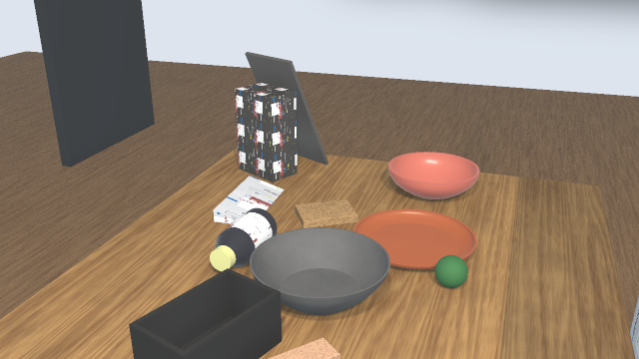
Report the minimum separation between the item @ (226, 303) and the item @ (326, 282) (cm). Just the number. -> 1.3
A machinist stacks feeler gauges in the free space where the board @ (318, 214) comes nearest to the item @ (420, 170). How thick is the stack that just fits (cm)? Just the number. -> 8.4
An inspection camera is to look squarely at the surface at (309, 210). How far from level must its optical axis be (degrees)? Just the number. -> 90
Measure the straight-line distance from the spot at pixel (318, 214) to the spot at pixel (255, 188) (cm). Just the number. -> 14.2
